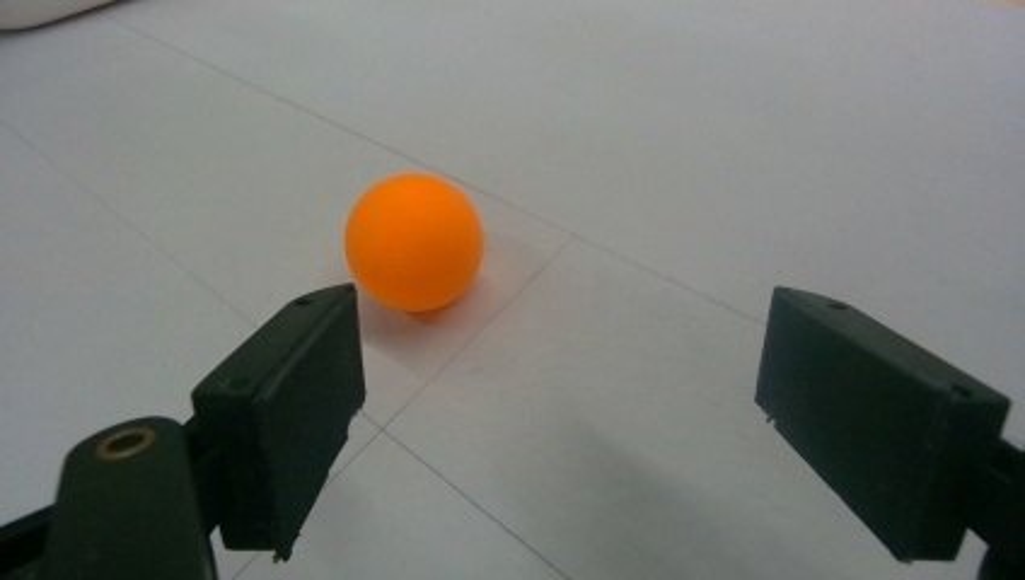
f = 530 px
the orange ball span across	37 mm
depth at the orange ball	138 mm
